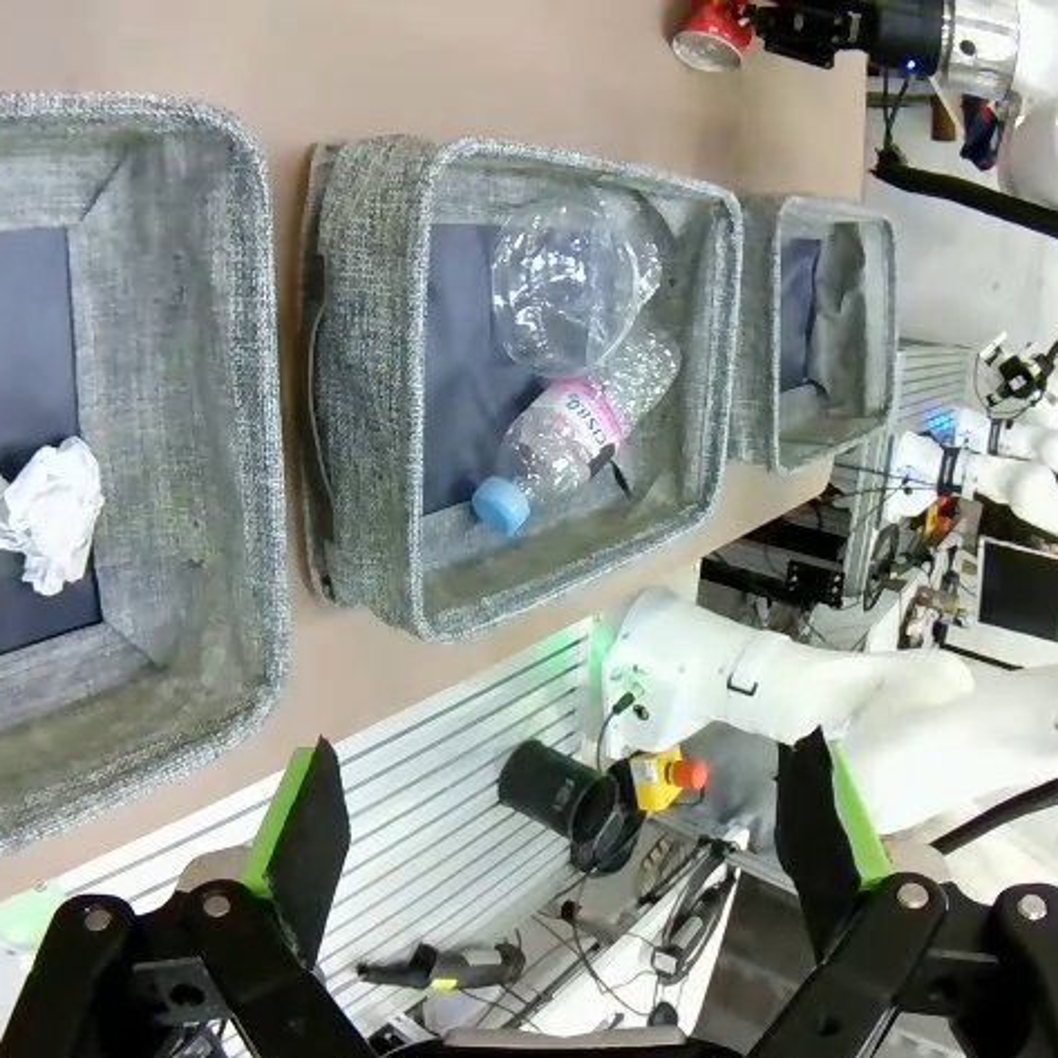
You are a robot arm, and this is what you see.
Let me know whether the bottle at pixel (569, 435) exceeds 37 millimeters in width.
Yes.
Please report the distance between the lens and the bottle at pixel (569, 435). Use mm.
Approx. 452 millimeters.
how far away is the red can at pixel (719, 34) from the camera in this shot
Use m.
Approx. 0.480 meters.
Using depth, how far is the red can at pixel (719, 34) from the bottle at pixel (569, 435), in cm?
Approx. 31.9 centimeters.
